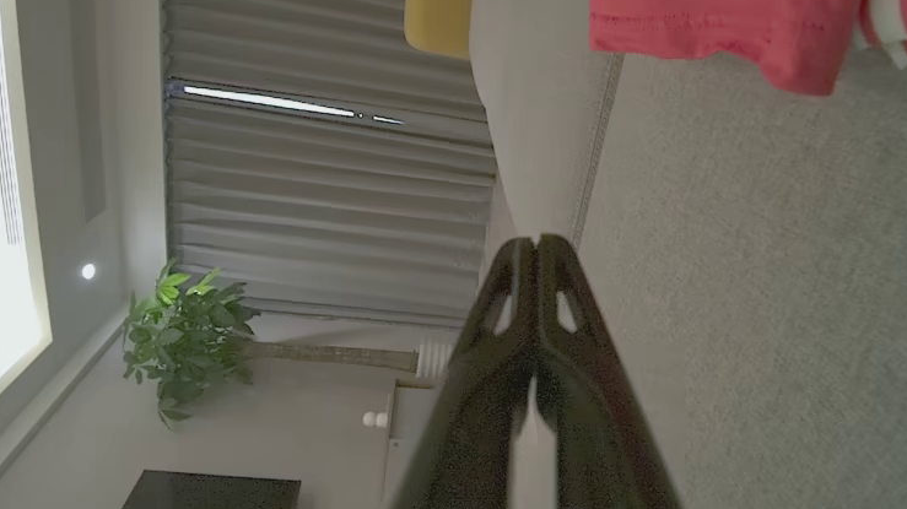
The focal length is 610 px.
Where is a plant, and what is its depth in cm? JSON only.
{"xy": [187, 328], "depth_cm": 321.3}
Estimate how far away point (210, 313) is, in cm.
330.6
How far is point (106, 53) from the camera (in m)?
3.385
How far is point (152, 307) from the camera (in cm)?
329.1
